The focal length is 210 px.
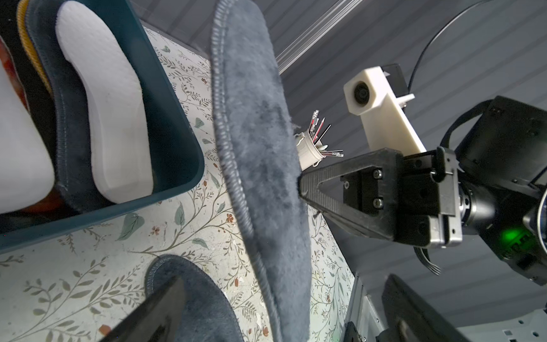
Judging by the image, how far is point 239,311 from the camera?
0.969ft

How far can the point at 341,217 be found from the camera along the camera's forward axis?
0.143m

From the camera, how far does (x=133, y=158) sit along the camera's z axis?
229 millimetres

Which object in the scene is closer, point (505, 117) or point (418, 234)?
point (418, 234)

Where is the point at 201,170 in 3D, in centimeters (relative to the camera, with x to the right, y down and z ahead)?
(-8.4, -0.1, 25.6)

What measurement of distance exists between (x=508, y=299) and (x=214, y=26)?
2.804 feet

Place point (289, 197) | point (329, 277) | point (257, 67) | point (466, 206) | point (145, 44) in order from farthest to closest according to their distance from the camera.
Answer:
point (329, 277)
point (145, 44)
point (466, 206)
point (289, 197)
point (257, 67)

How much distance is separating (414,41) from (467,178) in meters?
0.572

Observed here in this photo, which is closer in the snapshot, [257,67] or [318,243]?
[257,67]

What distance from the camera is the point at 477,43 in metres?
0.512

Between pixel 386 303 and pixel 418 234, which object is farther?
pixel 418 234

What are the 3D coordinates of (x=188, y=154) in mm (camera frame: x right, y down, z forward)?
(-105, -20, 267)

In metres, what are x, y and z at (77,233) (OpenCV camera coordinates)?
(-0.178, 0.053, 0.203)

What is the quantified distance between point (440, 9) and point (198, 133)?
69.3 centimetres

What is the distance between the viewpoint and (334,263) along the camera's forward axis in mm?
601

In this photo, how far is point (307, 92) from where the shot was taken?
0.722m

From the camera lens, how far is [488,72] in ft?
1.664

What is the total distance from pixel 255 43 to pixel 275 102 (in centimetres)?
3.4

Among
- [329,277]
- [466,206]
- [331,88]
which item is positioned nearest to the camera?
[466,206]

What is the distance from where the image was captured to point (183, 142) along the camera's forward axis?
269mm

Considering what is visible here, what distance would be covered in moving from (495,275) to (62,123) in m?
0.893

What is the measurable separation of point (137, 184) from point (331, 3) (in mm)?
714

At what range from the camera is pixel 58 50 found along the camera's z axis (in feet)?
0.734
